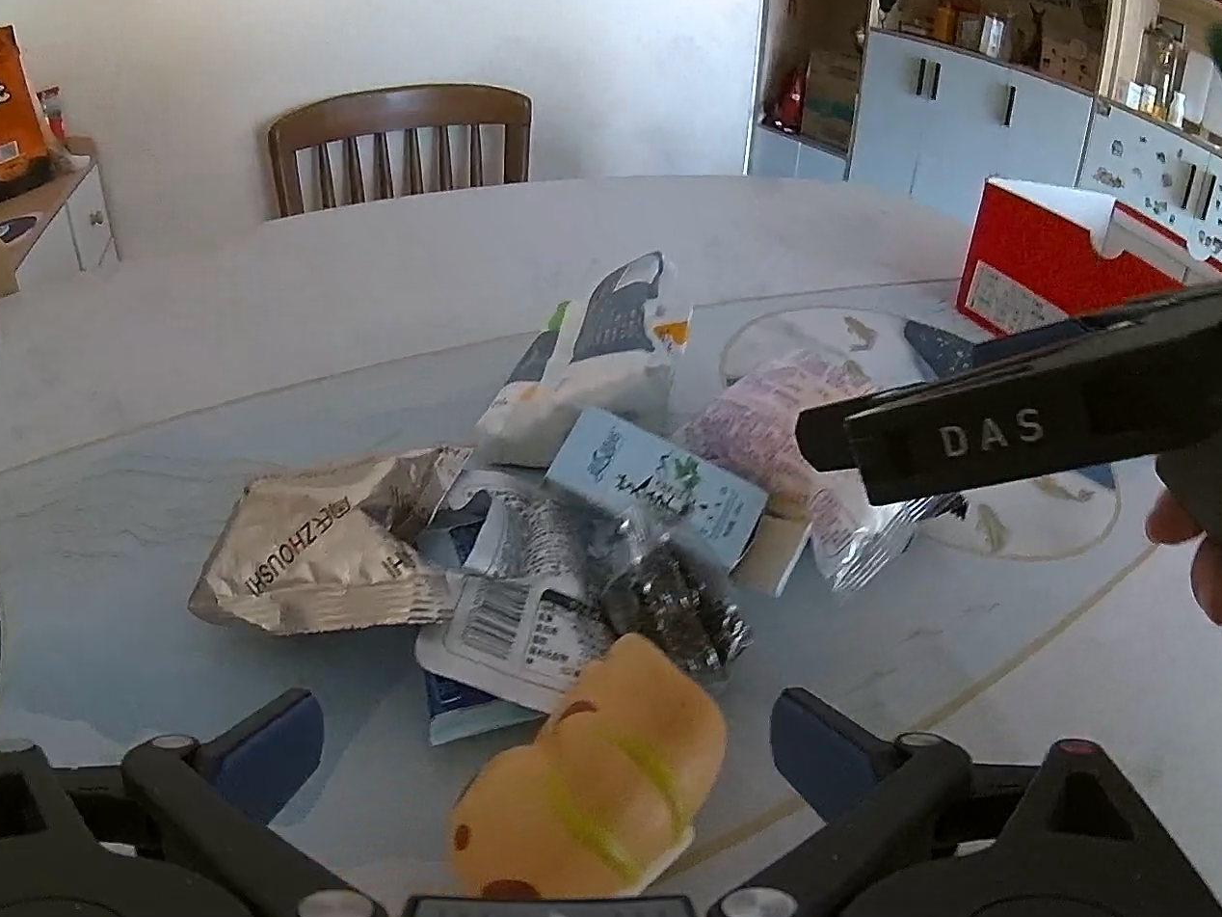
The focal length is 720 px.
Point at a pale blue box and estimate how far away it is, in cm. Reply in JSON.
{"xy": [606, 462], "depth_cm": 24.9}
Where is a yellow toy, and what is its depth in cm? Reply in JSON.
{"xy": [591, 810], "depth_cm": 15.2}
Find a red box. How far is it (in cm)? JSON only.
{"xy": [1050, 253], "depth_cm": 38.7}
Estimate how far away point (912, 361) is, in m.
0.410
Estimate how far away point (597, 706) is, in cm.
17.1
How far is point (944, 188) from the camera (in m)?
2.114
